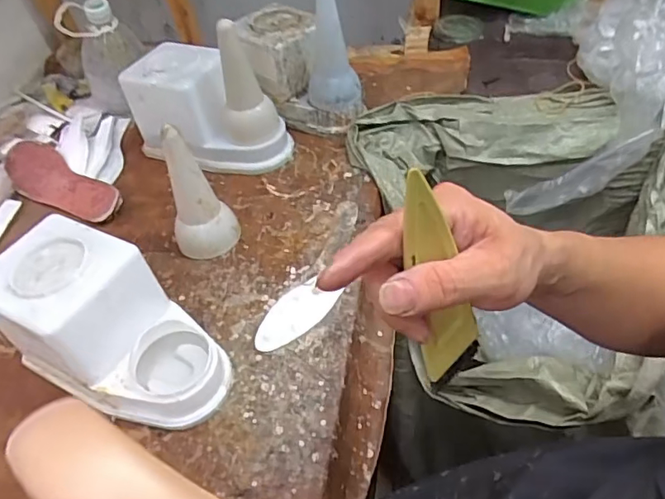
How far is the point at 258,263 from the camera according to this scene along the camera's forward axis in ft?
1.92

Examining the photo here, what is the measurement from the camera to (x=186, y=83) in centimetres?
64.4

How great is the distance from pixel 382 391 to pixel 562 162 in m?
0.37

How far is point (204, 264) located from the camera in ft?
1.94

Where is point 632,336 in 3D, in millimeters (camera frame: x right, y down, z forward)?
(214, 62, 381)

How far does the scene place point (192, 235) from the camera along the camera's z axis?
0.58 metres

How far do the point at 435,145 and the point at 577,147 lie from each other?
17.2 cm

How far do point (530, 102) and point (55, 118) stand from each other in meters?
0.69

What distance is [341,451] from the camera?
1.595ft

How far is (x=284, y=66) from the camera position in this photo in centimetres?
70.0

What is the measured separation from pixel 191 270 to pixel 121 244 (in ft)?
0.43

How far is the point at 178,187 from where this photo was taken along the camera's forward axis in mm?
556

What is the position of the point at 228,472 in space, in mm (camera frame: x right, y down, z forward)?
(-83, 177, 435)

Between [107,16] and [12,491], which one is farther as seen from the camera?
[107,16]

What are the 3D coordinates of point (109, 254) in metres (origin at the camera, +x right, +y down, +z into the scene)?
(-0.186, 0.004, 0.458)

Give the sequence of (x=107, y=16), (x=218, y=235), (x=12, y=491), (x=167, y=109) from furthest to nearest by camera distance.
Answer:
(x=107, y=16) > (x=167, y=109) > (x=218, y=235) > (x=12, y=491)

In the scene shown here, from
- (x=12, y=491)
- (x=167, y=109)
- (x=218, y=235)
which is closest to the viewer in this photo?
(x=12, y=491)

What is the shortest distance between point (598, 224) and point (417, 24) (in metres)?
0.43

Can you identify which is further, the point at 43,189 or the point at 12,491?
the point at 43,189

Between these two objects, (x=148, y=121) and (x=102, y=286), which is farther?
(x=148, y=121)

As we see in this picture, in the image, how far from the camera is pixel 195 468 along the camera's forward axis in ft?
1.44

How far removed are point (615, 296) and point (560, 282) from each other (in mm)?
54

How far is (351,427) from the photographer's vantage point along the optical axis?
514 mm
